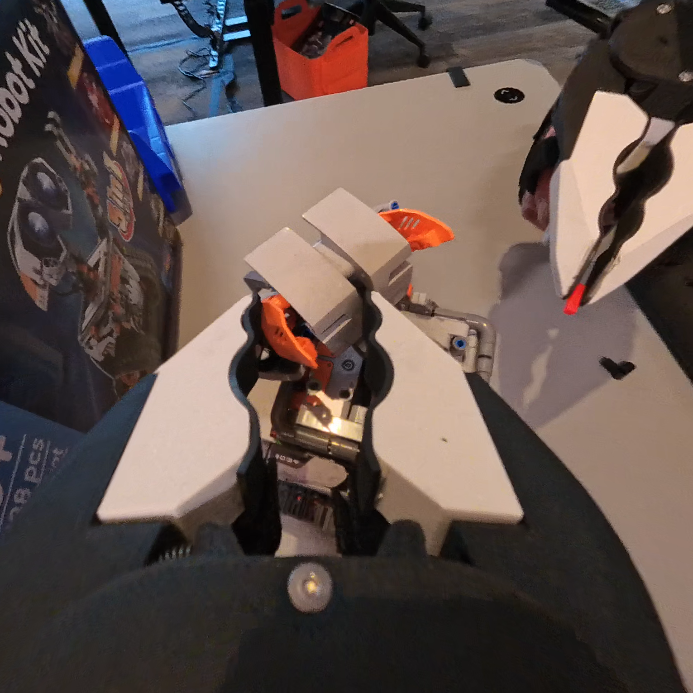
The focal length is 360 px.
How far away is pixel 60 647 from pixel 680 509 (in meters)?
0.334

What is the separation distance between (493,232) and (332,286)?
0.284 meters

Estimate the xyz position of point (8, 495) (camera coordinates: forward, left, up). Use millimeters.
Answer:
(134, 135, -58)

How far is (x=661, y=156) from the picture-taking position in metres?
0.178

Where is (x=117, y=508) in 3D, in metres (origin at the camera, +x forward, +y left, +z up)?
(0.060, 0.040, -0.028)

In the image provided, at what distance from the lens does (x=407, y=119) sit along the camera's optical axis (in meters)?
0.453

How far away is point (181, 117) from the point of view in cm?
176.9

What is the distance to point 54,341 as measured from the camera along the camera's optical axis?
0.168 metres

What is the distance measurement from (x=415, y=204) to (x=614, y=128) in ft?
0.728

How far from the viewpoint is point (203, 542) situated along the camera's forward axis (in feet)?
0.186

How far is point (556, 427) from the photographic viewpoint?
283mm

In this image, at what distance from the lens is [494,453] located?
7.6 centimetres

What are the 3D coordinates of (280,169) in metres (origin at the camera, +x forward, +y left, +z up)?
(0.423, 0.082, 0.215)

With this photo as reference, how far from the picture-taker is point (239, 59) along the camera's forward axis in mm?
1981

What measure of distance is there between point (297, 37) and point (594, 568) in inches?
87.40

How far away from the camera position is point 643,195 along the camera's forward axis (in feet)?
0.575
